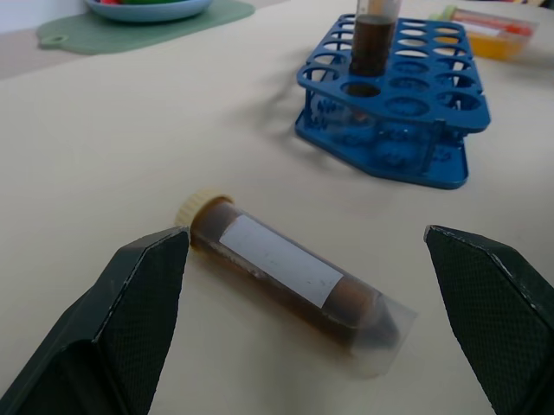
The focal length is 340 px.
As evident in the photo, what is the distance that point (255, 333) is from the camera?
15.3cm

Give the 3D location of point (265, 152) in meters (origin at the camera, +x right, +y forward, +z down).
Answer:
(-0.011, 0.271, -0.043)

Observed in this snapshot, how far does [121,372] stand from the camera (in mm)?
61

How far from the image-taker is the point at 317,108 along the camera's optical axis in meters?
0.270

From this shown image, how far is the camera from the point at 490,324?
0.071 meters

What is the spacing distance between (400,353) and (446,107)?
6.17 inches

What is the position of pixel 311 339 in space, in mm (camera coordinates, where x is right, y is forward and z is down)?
(14, 150, 58)

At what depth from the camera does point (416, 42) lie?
1.087 feet

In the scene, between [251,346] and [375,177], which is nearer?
[251,346]

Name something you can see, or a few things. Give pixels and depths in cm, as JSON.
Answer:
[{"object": "rack", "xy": [395, 95], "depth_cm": 23.1}, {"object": "brown tube", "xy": [291, 277], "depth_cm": 14.5}]

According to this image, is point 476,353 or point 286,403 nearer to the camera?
point 476,353

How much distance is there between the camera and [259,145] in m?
0.279

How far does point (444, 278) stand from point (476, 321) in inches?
0.64

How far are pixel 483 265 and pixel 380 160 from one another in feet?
0.578

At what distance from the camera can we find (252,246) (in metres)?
0.155

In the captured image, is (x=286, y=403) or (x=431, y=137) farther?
(x=431, y=137)

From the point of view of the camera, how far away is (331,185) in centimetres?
23.7
